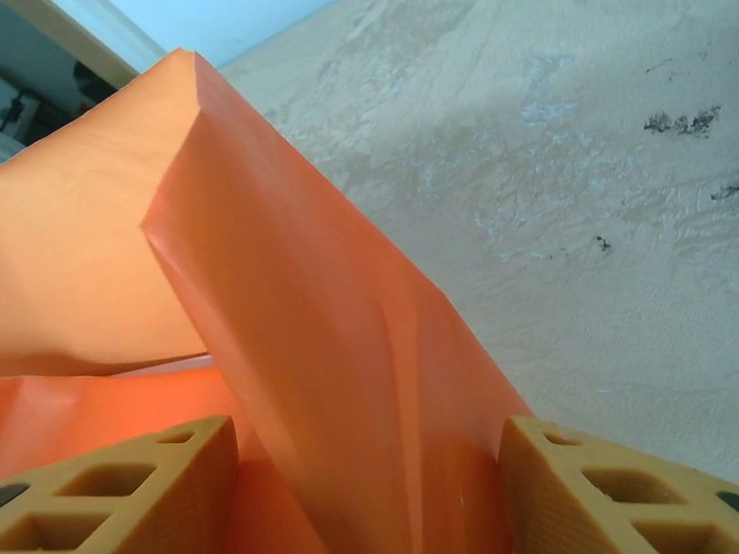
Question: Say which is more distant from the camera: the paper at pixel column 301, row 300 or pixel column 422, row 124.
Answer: pixel column 422, row 124

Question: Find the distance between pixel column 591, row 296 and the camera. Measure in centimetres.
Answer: 21.6

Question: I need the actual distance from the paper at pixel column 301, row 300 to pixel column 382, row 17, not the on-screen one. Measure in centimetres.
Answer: 40.3

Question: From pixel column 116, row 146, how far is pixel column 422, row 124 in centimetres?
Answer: 26.4

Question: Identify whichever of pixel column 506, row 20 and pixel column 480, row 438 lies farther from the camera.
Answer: pixel column 506, row 20

